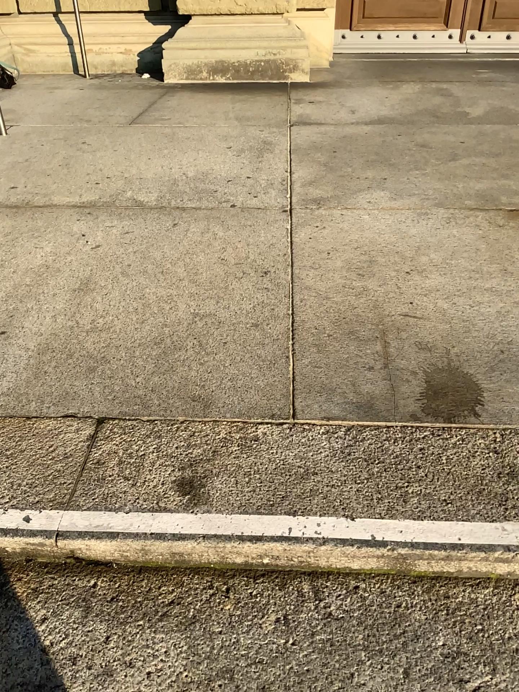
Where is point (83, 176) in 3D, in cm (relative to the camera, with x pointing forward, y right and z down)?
(294, -90, -84)

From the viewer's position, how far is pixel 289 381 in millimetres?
1521

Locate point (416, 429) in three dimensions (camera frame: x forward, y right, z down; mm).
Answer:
(1369, 378, 218)

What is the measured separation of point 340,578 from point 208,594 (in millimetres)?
278

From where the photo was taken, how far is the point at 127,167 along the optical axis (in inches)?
120

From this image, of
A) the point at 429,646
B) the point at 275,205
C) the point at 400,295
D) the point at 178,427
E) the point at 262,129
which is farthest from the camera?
the point at 262,129

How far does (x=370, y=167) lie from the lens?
9.76 ft

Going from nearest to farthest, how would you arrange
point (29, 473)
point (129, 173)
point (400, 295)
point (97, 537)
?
point (97, 537), point (29, 473), point (400, 295), point (129, 173)

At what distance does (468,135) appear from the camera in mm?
3447

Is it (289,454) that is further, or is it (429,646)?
(289,454)

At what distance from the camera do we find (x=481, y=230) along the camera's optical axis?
2.32 meters

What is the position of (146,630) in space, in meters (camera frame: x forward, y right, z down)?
(1.11, -0.22, 0.57)

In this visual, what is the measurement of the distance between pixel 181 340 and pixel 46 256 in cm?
80

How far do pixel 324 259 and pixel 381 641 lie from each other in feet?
4.39

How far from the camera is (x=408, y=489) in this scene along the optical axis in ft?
4.01

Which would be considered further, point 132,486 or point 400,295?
point 400,295

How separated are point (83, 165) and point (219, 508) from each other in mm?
2472

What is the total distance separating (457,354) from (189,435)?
787 millimetres

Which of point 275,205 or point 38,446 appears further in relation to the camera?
point 275,205

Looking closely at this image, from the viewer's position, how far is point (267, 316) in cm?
180

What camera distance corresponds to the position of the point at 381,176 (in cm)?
287

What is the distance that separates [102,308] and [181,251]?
1.53 feet

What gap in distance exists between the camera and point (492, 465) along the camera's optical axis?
1268 mm
